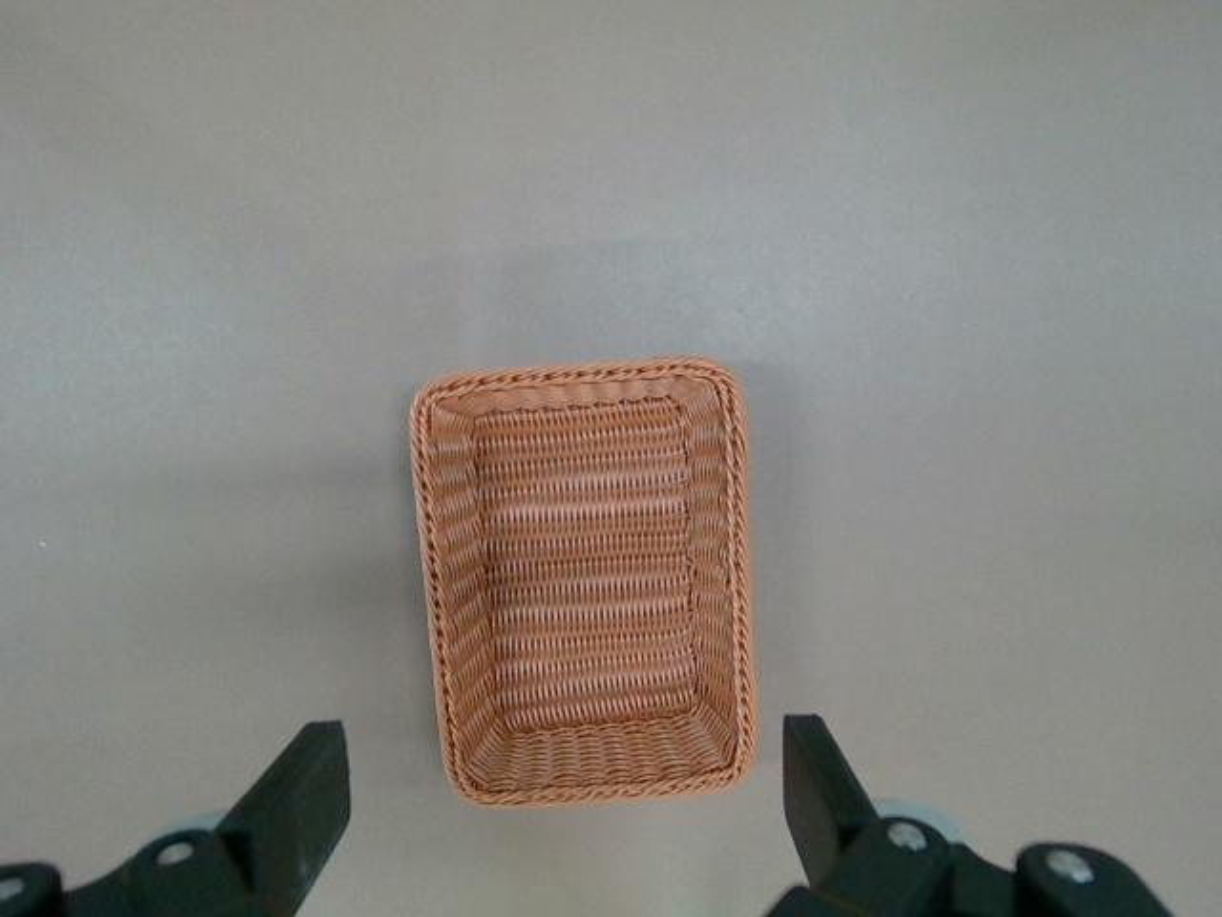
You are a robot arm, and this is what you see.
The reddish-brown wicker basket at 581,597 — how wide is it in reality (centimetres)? 24.0
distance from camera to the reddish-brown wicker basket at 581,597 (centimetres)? 61.6
